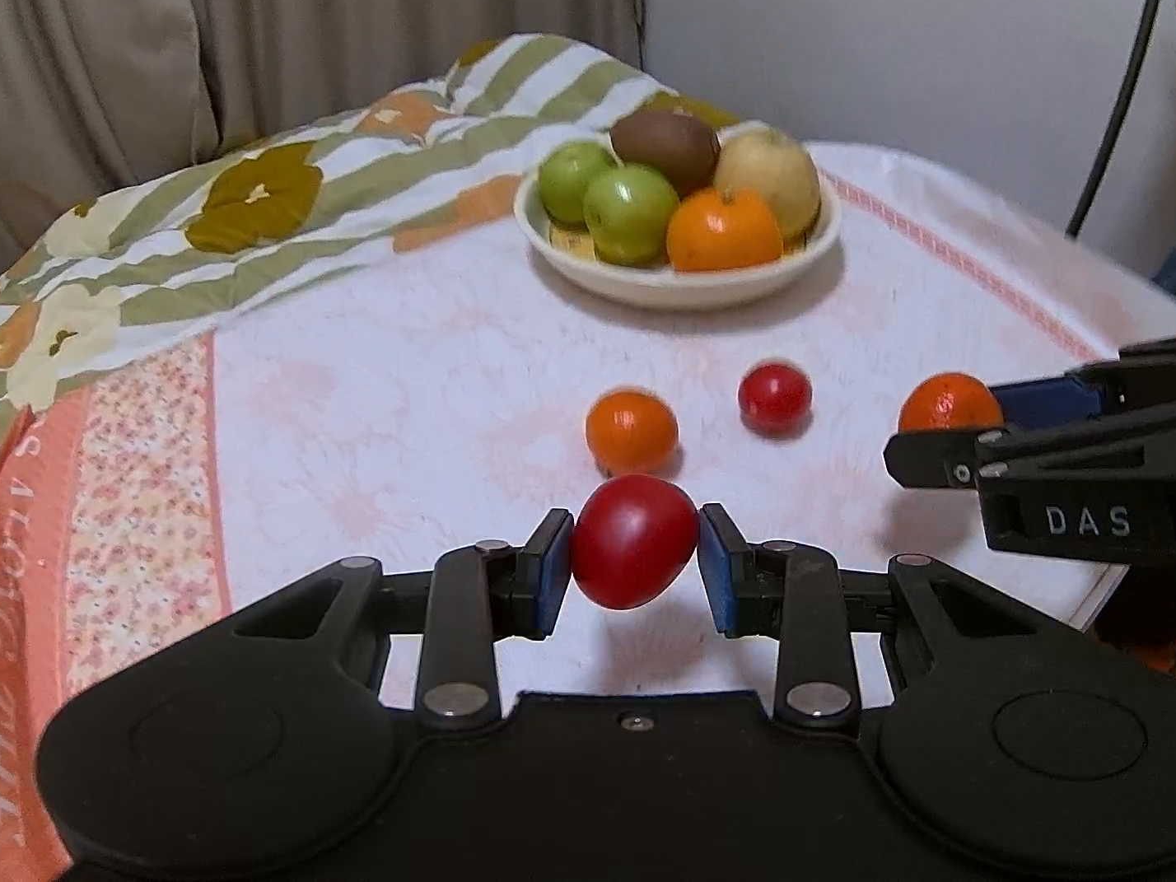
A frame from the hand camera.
Operator: Under the rule 'ignore the green apple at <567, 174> unless it is the farther of it and the small red tomato at <636, 530> from the lens', is the green apple ignored?
Options: no | yes
Robot: no
Operator: Scanning the photo from top to bottom, which of the green apple or the small red tomato at <636, 530> would you reach last?
Options: the small red tomato | the green apple
Robot: the small red tomato
Operator: If this photo were flipped upside down, would the small red tomato at <636, 530> appear below the green apple?
Options: yes | no
Robot: no
Operator: With fake shallow focus locked on the nearest part of the scene, which of the green apple or the small red tomato at <636, 530> would look crisper?
Options: the small red tomato | the green apple
Robot: the small red tomato
